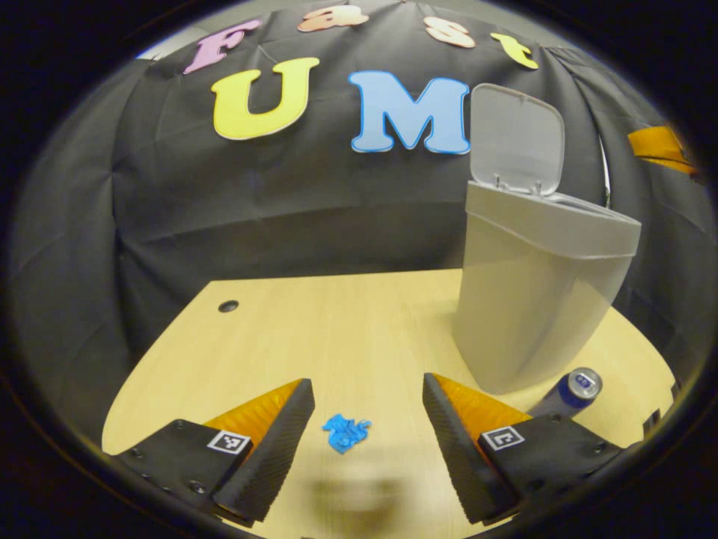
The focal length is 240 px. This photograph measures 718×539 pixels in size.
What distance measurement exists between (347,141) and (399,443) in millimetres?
670

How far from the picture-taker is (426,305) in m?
0.477

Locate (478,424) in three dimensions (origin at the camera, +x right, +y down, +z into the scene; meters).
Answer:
(0.054, 0.079, 0.077)

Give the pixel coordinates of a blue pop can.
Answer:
[573,389]

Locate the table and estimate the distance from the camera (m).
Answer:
(334,329), 0.421 m

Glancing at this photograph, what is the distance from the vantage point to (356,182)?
56.2cm

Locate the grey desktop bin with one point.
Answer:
(544, 293)

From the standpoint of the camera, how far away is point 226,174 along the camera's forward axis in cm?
53.5

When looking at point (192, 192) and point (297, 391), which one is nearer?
point (297, 391)

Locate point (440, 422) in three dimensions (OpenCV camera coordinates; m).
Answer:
(0.042, 0.091, 0.096)

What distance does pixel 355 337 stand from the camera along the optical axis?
400mm

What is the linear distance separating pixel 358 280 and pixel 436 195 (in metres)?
0.322

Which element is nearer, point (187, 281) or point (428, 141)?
point (428, 141)

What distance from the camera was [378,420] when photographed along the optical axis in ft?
0.797

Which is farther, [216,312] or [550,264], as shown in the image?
[216,312]

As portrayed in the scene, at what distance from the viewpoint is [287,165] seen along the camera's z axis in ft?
1.778

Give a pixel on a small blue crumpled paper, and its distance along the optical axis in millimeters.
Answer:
(345,433), 224 millimeters

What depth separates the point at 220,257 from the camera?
0.639m

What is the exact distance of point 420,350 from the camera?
358 mm

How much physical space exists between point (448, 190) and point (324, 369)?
55.3 cm

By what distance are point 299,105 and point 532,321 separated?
2.255 ft
